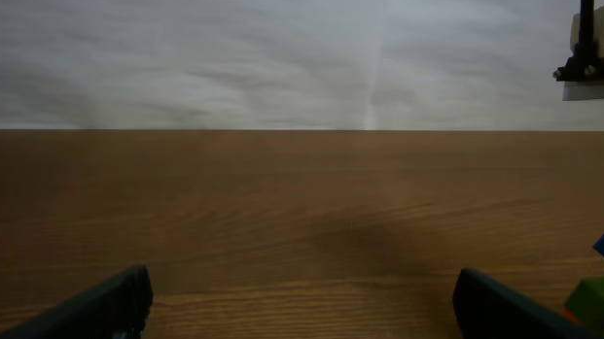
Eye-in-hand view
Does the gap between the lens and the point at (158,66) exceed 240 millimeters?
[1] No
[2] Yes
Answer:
[2] Yes
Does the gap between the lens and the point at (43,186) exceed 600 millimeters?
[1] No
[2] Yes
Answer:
[1] No
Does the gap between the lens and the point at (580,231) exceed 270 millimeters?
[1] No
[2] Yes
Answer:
[2] Yes
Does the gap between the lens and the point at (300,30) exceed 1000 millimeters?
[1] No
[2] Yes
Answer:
[1] No
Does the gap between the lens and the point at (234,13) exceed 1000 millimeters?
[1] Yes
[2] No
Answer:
[2] No
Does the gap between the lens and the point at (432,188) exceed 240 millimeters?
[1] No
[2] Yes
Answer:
[2] Yes
